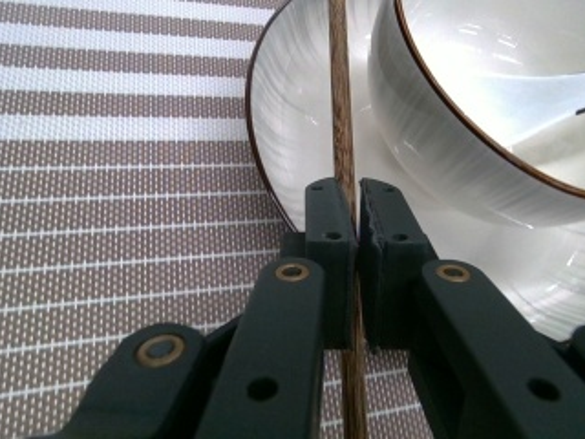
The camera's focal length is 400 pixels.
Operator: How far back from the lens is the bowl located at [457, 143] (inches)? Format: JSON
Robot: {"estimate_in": 4}
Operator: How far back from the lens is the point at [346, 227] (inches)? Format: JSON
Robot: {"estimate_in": 3}
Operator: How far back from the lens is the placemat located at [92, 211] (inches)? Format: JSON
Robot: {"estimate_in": 6}
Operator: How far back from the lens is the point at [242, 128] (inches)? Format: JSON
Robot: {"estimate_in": 7}
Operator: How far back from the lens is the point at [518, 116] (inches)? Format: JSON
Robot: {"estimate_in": 6}
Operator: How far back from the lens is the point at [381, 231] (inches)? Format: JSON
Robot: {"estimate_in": 3}
